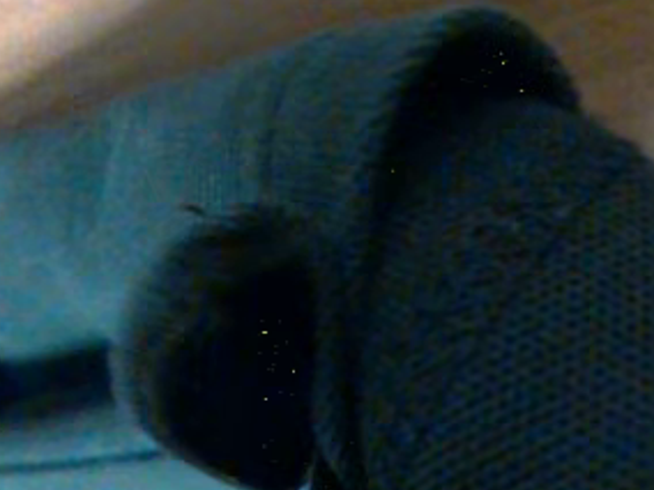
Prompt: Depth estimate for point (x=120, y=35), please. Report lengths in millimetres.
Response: 142 millimetres

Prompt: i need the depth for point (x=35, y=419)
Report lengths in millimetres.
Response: 183 millimetres

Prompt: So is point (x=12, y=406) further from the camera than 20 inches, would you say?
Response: nope

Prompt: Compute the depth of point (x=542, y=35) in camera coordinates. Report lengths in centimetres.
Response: 11 centimetres

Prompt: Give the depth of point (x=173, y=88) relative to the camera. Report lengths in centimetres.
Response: 13 centimetres

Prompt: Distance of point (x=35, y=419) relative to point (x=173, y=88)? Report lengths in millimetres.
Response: 92 millimetres

